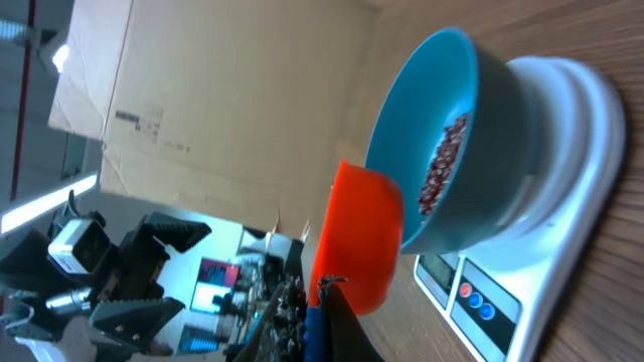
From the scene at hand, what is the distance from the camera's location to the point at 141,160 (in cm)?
102.2

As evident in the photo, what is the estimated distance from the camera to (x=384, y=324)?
41.4 cm

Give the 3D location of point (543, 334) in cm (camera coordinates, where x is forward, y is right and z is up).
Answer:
(20.6, 14.3, -9.9)

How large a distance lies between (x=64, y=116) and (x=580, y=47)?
1.179 metres

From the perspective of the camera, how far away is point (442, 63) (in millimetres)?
265

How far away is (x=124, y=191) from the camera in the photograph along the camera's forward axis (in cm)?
105.4

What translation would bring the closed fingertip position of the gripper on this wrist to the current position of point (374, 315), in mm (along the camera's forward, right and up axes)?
(355, 77, -152)

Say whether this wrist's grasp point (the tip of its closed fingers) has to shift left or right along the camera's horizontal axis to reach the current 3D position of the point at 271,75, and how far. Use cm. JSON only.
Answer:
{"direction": "left", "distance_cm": 14.3}

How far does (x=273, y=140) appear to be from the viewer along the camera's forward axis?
1038mm

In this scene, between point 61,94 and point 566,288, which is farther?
point 61,94

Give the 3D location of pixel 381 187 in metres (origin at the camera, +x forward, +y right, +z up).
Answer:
(0.126, 0.024, -0.003)

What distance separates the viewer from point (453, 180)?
0.168 m

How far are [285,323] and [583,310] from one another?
0.206m

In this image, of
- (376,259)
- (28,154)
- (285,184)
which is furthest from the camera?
(28,154)

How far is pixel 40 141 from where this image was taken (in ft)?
9.506

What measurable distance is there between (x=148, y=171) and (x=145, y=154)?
57 millimetres

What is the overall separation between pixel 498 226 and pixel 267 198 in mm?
940

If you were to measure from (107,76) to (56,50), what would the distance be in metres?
2.004

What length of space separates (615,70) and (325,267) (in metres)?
0.234

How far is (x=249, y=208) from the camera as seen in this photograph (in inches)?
43.56

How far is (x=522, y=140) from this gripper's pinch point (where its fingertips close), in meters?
0.156

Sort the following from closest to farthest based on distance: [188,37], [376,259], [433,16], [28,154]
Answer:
[376,259], [433,16], [188,37], [28,154]

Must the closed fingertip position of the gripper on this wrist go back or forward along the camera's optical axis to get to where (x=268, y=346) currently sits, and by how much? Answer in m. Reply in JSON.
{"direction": "back", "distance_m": 0.036}

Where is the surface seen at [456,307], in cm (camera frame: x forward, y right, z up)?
(27.0, 11.4, -10.6)

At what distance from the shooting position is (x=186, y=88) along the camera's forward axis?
96.0 cm

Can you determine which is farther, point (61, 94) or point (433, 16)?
point (61, 94)

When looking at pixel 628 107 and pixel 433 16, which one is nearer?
pixel 628 107
